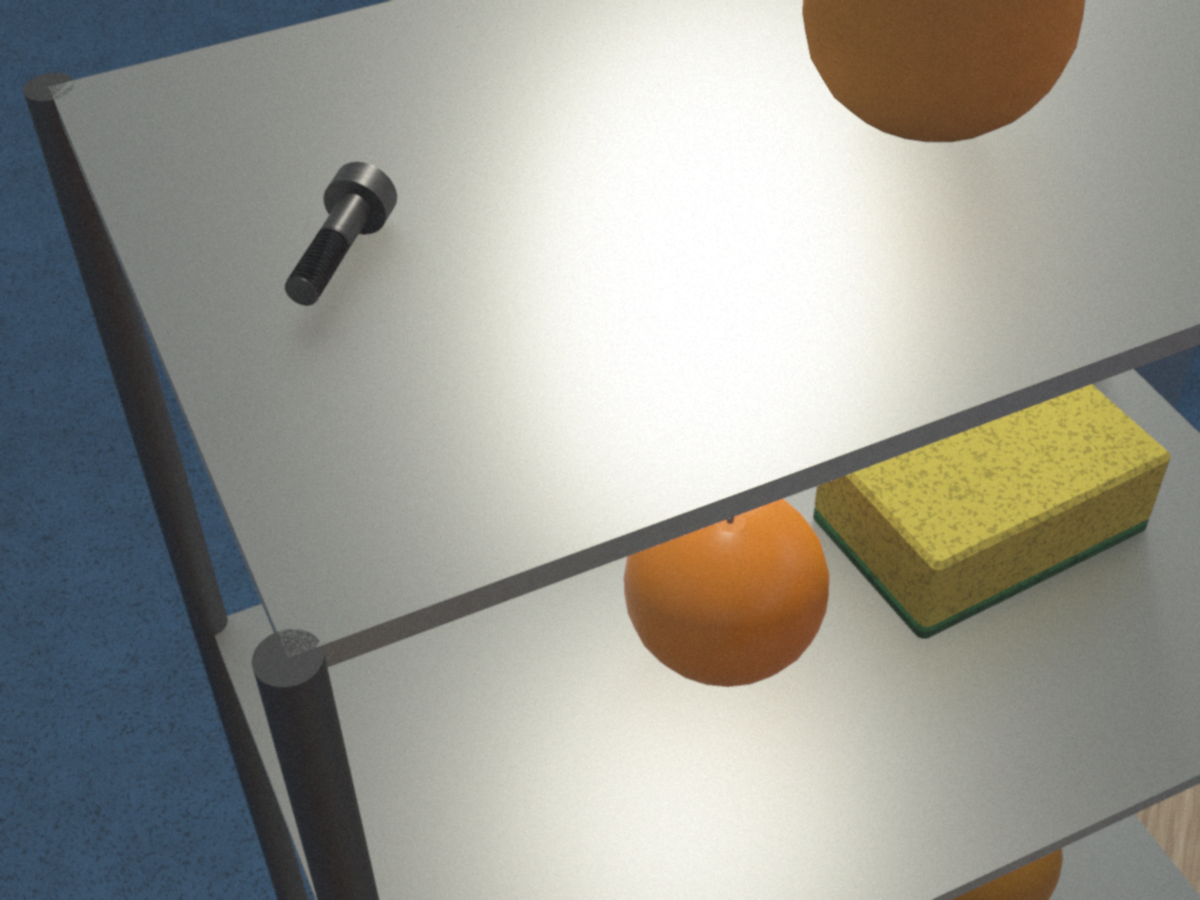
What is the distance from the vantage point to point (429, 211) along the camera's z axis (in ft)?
1.246

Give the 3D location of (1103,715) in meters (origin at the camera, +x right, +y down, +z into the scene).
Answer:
(0.169, 0.089, 0.545)

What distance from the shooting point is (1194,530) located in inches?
23.68

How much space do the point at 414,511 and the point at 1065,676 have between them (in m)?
0.318

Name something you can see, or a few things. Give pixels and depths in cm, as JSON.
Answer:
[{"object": "bolt", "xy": [350, 216], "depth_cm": 36.1}]

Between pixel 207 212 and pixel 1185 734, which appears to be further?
pixel 1185 734

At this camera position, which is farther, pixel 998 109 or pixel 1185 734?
pixel 1185 734

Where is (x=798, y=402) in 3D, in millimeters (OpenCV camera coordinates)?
(41, -10, 334)

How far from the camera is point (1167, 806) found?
103.6 centimetres

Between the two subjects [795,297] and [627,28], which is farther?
[627,28]

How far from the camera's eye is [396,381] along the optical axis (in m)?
0.340

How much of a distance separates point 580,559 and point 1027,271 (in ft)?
0.417

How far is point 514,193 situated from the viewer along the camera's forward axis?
15.12 inches

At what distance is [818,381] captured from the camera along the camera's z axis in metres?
0.338

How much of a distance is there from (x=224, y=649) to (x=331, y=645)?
290mm

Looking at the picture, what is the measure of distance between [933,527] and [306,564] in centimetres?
29.7

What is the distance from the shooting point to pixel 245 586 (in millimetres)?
2319

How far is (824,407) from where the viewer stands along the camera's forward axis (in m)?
0.333
